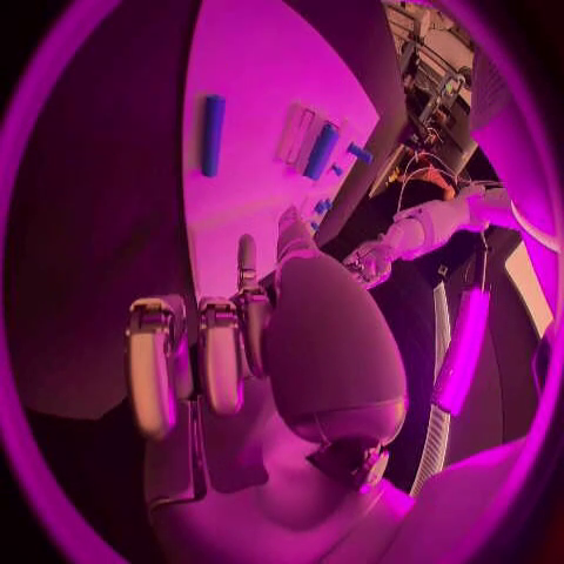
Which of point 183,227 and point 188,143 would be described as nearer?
point 188,143

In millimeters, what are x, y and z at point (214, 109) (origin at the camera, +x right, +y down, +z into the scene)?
(-42, -88, 74)

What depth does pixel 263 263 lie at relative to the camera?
345 millimetres

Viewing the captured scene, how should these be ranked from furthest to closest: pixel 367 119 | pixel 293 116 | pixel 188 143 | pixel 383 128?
pixel 383 128
pixel 367 119
pixel 293 116
pixel 188 143

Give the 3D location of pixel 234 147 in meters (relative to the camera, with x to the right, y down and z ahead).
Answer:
(-0.040, -0.096, 0.120)

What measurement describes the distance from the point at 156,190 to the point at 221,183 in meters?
0.06

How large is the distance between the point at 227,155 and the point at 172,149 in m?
0.05

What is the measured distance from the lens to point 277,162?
0.17 m

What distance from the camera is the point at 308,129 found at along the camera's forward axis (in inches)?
5.75

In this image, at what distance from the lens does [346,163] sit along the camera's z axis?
0.29 meters

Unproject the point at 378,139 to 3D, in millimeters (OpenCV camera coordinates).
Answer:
(281, -319, 325)

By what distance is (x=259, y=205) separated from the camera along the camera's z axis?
0.20 metres

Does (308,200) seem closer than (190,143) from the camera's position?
No

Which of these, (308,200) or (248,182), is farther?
(308,200)

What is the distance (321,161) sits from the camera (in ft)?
0.58

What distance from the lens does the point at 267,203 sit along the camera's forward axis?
212mm

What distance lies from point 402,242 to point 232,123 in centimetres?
42.2

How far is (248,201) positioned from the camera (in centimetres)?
18.3

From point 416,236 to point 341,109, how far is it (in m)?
0.32

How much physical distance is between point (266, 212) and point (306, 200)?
102 mm

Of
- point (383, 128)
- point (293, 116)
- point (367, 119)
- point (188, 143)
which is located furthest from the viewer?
point (383, 128)

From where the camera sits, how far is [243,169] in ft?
0.47

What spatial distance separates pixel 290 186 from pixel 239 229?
9.3cm
